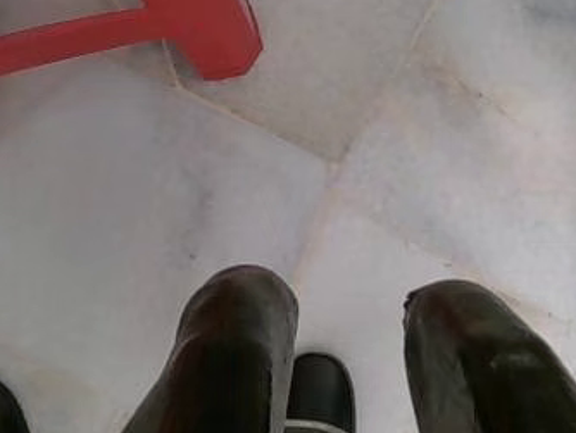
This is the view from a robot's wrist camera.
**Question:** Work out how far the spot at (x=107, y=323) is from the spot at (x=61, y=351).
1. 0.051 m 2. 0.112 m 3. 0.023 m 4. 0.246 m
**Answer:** 1

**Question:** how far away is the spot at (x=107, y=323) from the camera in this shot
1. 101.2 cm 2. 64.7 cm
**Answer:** 2

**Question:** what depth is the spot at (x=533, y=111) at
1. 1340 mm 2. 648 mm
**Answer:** 2

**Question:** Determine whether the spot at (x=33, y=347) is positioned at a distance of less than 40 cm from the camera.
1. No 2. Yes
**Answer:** 1

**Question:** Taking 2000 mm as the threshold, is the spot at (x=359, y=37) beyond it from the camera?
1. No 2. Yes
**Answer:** 1

